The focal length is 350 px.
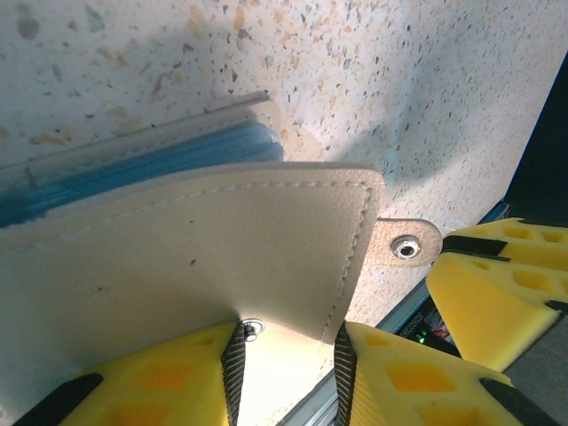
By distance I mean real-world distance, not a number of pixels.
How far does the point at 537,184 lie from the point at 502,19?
0.376 meters

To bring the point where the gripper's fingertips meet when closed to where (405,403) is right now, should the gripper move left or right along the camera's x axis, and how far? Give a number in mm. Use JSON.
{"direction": "right", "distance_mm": 18}

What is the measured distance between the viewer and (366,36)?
0.111 metres

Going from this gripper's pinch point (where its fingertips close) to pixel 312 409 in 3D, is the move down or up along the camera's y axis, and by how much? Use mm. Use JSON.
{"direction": "down", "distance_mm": 95}

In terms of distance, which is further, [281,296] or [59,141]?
[281,296]

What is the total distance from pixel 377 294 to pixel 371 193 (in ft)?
0.564

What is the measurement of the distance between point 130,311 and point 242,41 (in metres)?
0.063

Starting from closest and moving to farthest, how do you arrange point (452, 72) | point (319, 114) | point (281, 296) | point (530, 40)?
point (281, 296)
point (319, 114)
point (452, 72)
point (530, 40)

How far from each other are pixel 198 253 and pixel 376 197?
3.7 centimetres

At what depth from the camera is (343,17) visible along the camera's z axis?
3.93 inches

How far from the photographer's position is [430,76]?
0.156m

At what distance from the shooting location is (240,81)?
8.3 centimetres

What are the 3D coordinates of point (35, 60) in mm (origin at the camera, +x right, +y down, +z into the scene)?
(-39, -24, 54)

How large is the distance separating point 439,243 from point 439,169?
0.110 meters

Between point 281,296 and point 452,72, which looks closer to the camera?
point 281,296

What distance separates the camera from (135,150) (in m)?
0.071

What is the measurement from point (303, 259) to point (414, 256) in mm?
62

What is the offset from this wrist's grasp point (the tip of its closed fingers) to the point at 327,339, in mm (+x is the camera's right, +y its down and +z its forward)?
(11, 1, 3)

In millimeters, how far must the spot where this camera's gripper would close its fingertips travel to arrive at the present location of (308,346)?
10

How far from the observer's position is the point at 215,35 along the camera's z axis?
0.074m

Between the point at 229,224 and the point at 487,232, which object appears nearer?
the point at 229,224

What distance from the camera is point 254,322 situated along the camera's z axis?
0.288ft

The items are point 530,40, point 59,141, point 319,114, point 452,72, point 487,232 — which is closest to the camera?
point 59,141

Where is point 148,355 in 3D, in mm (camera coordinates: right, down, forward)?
(-28, 29, 70)

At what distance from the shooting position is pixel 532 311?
0.095 m

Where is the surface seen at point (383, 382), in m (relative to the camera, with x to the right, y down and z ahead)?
(0.018, 0.030, 0.061)

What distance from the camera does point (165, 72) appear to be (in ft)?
0.227
